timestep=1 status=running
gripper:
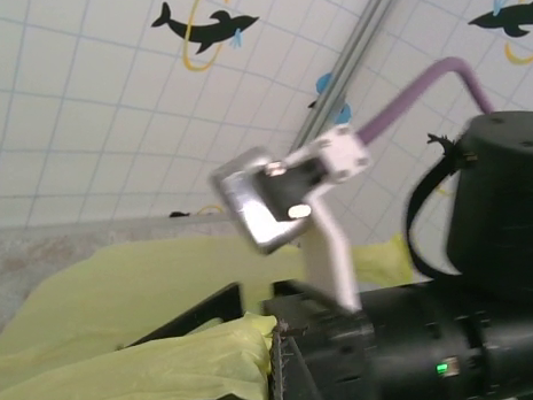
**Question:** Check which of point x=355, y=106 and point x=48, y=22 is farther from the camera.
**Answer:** Point x=355, y=106.

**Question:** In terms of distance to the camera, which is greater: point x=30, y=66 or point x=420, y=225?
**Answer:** Point x=420, y=225.

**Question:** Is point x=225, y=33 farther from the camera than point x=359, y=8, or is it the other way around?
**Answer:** Point x=359, y=8.

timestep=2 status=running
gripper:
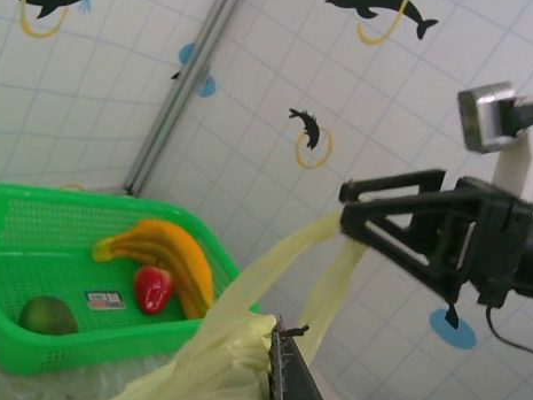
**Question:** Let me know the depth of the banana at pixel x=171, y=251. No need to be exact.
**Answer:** About 691mm.

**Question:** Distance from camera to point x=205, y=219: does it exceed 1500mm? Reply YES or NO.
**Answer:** NO.

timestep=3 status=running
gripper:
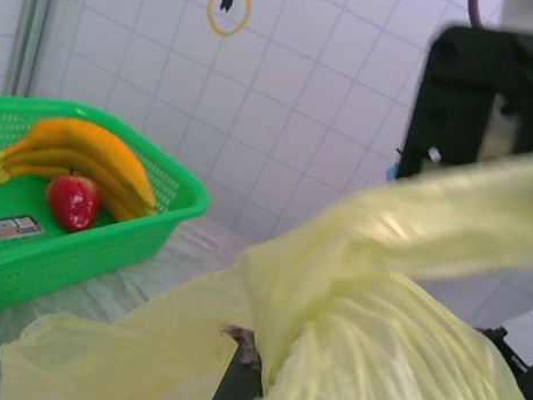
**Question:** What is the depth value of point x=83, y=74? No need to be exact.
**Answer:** About 760mm.

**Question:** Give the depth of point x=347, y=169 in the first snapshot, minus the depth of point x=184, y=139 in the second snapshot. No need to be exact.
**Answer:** -763mm.

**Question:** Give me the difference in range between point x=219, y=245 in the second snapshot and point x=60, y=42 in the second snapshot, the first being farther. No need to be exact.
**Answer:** About 117mm.

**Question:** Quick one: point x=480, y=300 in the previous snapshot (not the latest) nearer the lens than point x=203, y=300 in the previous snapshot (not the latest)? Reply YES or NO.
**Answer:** YES.

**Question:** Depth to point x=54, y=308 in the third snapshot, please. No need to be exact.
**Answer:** About 425mm.

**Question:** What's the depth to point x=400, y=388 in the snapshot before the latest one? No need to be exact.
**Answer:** About 806mm.

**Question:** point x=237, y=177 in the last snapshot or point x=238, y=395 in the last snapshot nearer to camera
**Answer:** Point x=238, y=395 in the last snapshot.

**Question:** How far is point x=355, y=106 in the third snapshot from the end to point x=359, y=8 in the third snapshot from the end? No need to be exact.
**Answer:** About 181mm.

